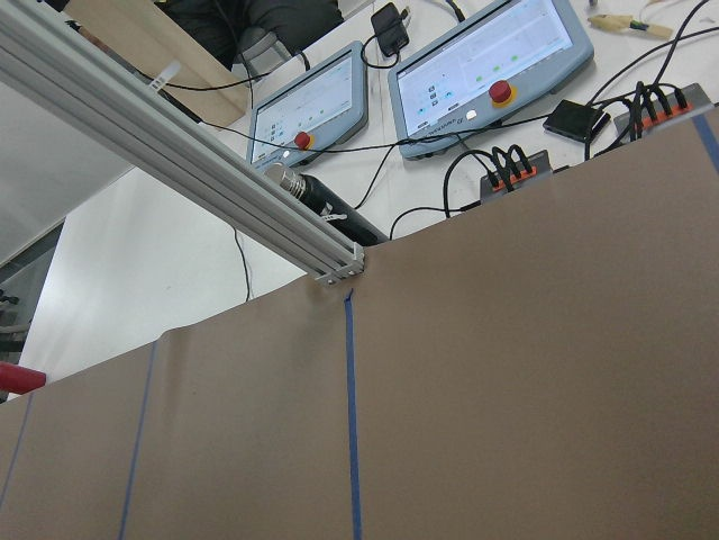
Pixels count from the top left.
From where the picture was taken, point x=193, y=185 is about 48.8 cm away.
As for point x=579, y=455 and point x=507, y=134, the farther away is point x=507, y=134.
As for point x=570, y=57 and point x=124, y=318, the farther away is point x=124, y=318.
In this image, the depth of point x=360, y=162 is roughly 89.7 cm.
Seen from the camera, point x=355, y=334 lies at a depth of 60.7 cm.
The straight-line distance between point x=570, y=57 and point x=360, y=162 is 36.4 cm.
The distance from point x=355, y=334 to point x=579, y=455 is 27.2 cm.
